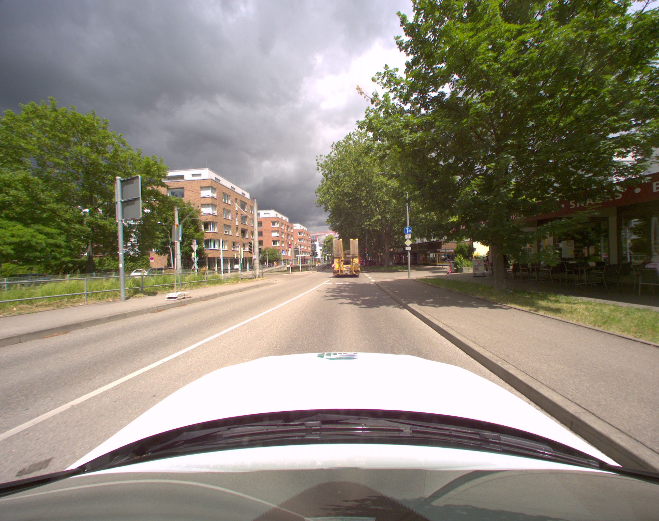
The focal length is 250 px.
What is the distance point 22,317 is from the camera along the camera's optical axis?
6.53m

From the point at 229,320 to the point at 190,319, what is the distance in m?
1.09

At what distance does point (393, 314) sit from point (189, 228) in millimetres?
35307

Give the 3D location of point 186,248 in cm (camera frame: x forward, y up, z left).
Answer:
(3291, 142, 1969)

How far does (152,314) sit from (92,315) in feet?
4.33

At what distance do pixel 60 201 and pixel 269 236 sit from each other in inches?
2161

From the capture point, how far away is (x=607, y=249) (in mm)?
10728

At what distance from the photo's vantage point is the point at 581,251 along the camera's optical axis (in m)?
15.5

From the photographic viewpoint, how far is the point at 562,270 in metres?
12.2

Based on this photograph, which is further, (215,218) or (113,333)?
(215,218)

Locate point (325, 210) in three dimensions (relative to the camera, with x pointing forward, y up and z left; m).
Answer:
(41.19, 7.94, 1.46)

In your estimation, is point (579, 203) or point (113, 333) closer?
point (113, 333)

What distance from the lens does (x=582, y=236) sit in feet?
52.0

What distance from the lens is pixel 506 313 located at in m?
5.96

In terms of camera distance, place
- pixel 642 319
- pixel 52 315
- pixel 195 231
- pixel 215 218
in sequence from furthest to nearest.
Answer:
pixel 215 218, pixel 195 231, pixel 52 315, pixel 642 319

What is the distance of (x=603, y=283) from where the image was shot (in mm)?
10197

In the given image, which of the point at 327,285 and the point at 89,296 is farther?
the point at 327,285

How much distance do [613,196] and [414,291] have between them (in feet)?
22.6

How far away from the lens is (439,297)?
345 inches

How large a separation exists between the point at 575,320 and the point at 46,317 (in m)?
12.5

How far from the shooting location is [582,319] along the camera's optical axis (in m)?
5.09

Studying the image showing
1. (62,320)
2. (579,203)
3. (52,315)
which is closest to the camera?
(62,320)

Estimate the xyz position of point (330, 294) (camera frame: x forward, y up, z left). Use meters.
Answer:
(11.63, -1.63, 0.16)
